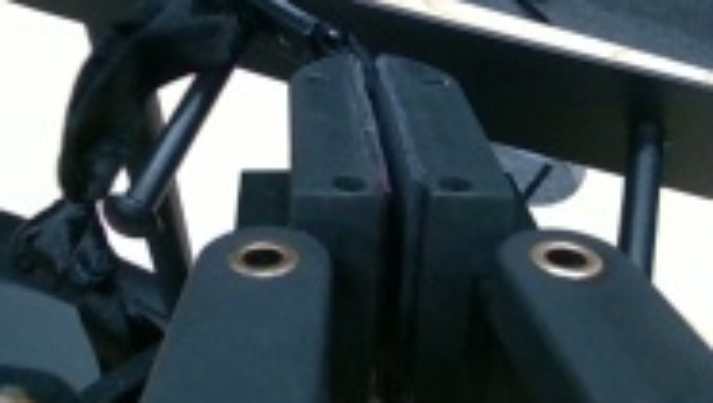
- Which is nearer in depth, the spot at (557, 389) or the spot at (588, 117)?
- the spot at (557, 389)
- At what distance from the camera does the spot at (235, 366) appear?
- 6.1 cm
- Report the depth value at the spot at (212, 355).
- 6.2 cm
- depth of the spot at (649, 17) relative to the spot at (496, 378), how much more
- 128.1 cm
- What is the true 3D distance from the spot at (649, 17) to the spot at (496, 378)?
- 139.8 cm
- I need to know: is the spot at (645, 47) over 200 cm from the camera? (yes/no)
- no
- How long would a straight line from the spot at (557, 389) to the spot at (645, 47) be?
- 134.9 cm
